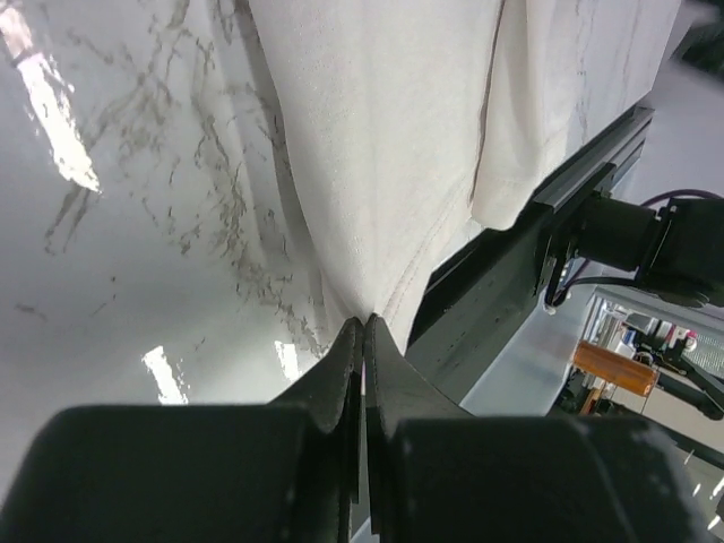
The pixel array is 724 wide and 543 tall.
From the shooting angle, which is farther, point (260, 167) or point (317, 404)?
point (260, 167)

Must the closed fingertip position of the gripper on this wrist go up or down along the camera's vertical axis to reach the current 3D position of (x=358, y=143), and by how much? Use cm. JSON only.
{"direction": "up", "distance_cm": 6.1}

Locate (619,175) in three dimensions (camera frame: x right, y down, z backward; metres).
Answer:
(0.323, -0.126, -0.566)

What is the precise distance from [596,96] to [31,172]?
15.84 inches

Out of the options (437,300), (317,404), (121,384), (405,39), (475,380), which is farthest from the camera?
(475,380)

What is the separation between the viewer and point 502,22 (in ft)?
0.661

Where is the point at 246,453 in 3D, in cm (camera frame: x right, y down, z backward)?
(-0.9, 1.3, -3.2)

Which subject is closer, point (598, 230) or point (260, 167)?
point (260, 167)

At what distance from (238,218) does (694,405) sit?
5.006ft

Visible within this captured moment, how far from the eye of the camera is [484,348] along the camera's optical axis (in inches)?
14.07

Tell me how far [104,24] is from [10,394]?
0.078m

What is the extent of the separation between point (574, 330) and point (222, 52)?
2.533 ft

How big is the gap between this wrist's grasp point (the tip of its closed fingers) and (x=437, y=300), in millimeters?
125

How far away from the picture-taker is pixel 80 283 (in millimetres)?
96

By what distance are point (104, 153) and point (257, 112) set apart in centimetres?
4.0

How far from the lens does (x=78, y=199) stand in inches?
3.55

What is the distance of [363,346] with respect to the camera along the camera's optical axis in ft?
0.396

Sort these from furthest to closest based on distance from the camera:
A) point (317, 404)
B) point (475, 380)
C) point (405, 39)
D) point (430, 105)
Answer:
point (475, 380) > point (430, 105) > point (405, 39) > point (317, 404)

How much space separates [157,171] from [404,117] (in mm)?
98

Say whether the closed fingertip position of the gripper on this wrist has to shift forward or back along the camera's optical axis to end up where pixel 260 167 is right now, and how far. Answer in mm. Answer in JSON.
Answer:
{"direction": "back", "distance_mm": 26}

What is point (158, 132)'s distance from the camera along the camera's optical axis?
98 millimetres

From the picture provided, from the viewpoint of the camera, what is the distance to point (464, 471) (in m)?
0.032

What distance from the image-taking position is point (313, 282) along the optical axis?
6.32 inches

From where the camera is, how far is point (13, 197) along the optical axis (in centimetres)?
8.1

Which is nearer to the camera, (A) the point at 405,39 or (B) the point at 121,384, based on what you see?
(B) the point at 121,384

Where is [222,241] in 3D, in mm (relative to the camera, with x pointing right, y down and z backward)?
(-40, -9, -122)

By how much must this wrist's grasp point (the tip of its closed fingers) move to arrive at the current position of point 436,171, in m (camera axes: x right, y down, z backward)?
(0.032, -0.065, -0.052)
